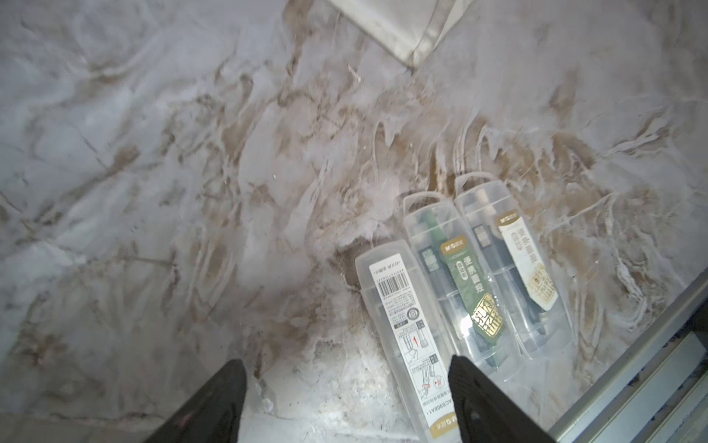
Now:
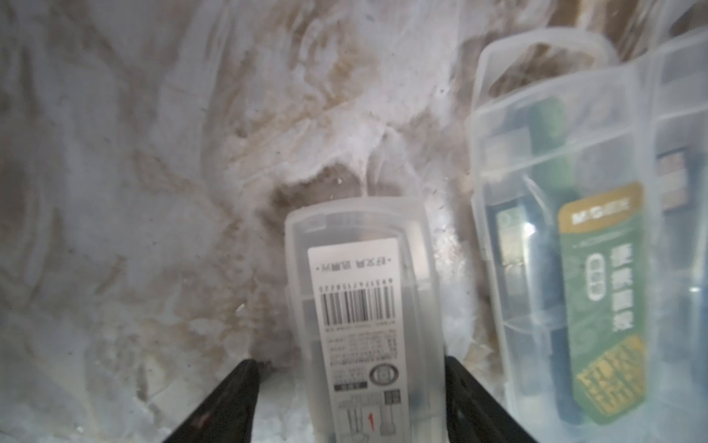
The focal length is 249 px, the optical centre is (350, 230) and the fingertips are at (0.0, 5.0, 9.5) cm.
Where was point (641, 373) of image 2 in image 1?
[497, 312]
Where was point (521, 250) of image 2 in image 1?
[434, 266]
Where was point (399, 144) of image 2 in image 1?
[384, 228]
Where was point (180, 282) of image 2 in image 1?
[288, 297]
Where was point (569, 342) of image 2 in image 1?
[462, 300]
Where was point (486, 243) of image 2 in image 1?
[421, 266]
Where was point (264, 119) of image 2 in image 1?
[331, 222]
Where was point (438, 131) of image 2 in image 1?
[396, 223]
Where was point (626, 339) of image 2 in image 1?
[484, 296]
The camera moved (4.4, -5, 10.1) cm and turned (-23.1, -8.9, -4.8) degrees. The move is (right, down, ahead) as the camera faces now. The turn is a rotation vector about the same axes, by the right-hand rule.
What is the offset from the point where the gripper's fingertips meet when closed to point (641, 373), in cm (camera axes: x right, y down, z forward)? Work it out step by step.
Same point in image 1: (497, 312)
Lens distortion: small
Without the rotation = (497, 312) rotated by (23.1, 8.9, 4.8) degrees = (540, 226)
Parallax in y = 226 − 373 = -147 px
Pixels from centre = 226 − 230 = -4 px
Depth = (focal length × move down − pixels from centre × move ahead) ÷ parallax = (249 × (-5) − (-4) × 10.1) ÷ (-147) = (-1245 − (-40.4)) ÷ (-147) = -1204.6 ÷ (-147) = 8.2 cm
Right of the camera ≈ 9.6 cm
Down from the camera ≈ 4.4 cm
From the fingertips = (right, down, depth) − fingertips = (9.6, 4.4, 8.2) − (0.0, 5.0, 9.5) = (9.6, -0.6, -1.3) cm
If I closed now, would that point be between the fingertips? no
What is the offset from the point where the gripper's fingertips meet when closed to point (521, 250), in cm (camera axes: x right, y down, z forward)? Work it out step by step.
Same point in image 1: (434, 266)
Lens distortion: small
Without the rotation = (434, 266) rotated by (23.1, 8.9, 4.8) degrees = (483, 172)
Parallax in y = 172 − 250 = -78 px
Pixels from centre = 172 − 230 = -58 px
Depth = (focal length × move down − pixels from centre × move ahead) ÷ parallax = (249 × (-5) − (-58) × 10.1) ÷ (-78) = (-1245 − (-585.8)) ÷ (-78) = -659.2 ÷ (-78) = 8.5 cm
Right of the camera = (x − centre x) × depth ÷ focal length = (521 − 350) × 8.5 ÷ 249 = 5.8 cm
Down from the camera = (y − centre y) × depth ÷ focal length = (250 − 230) × 8.5 ÷ 249 = 0.7 cm
From the fingertips = (right, down, depth) − fingertips = (5.8, 0.7, 8.5) − (0.0, 5.0, 9.5) = (5.8, -4.3, -1.0) cm
If I closed now, would that point be between the fingertips? no
